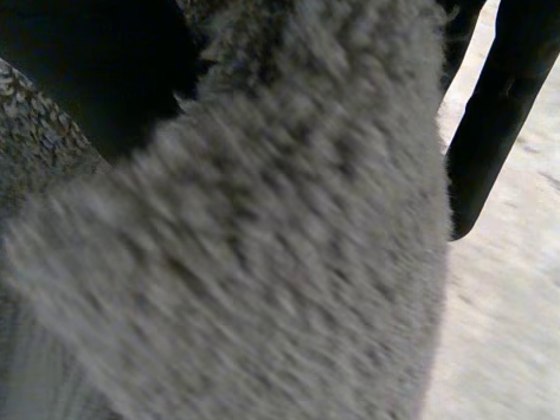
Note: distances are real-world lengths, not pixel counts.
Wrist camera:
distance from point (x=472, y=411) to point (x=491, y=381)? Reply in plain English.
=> The distance from point (x=472, y=411) to point (x=491, y=381) is 1.5in.
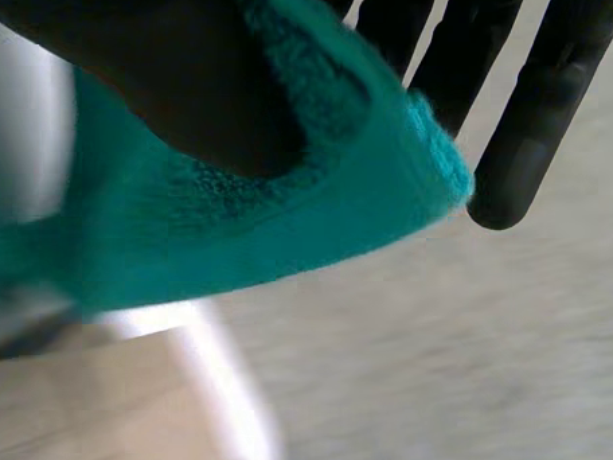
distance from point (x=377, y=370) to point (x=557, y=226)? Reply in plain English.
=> The distance from point (x=377, y=370) to point (x=557, y=226) is 10.0in.
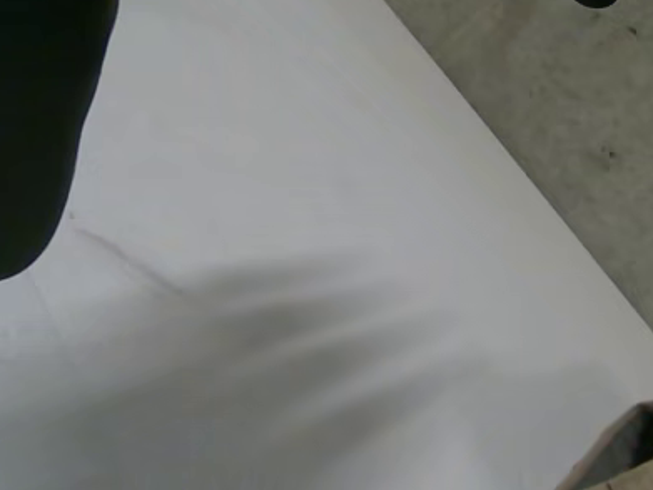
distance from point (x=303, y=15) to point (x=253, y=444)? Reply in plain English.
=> The distance from point (x=303, y=15) to point (x=253, y=444) is 15.4in.
